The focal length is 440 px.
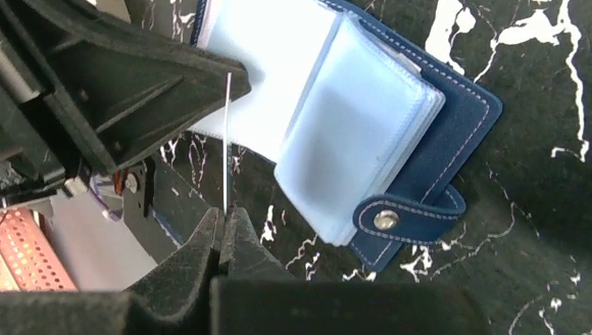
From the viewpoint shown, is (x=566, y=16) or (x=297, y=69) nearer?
(x=566, y=16)

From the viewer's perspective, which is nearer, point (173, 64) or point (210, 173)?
point (173, 64)

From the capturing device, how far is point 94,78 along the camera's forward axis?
7.49 inches

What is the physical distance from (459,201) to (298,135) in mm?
84

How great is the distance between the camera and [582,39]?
5.98 inches

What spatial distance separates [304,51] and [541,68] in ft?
0.33

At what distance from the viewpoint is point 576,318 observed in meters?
0.17

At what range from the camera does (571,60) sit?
155 millimetres

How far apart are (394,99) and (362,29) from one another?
0.128ft

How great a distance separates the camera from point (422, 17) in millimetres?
188

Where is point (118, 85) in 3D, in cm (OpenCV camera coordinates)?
(-8.2, -3.8, 19.6)

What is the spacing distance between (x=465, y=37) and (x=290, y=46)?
80mm

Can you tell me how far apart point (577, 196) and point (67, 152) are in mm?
203

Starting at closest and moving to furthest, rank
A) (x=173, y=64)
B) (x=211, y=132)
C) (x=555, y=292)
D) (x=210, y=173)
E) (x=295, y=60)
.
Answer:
(x=555, y=292) → (x=173, y=64) → (x=295, y=60) → (x=211, y=132) → (x=210, y=173)

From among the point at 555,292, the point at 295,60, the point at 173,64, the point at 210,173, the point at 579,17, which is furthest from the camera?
the point at 210,173

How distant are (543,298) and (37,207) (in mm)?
806

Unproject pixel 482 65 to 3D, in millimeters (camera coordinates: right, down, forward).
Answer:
(70, -39, 175)

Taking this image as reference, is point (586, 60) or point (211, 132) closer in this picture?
point (586, 60)

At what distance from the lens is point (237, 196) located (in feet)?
1.02

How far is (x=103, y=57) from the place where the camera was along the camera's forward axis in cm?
18.6

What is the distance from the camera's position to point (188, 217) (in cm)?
38.0

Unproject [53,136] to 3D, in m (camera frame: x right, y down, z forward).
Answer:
(-0.108, -0.014, 0.186)

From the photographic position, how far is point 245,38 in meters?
0.22
